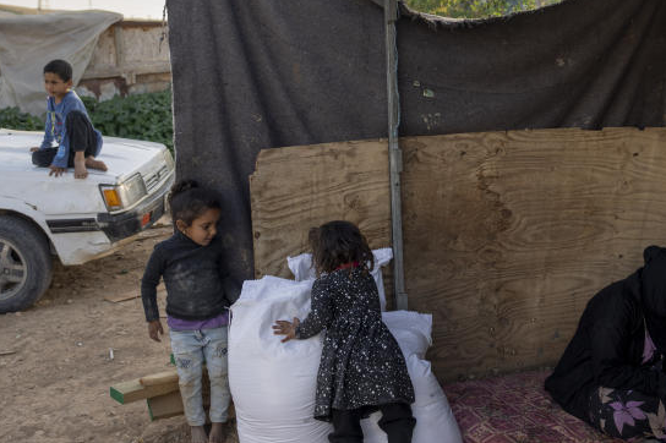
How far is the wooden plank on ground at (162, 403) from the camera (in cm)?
365.2
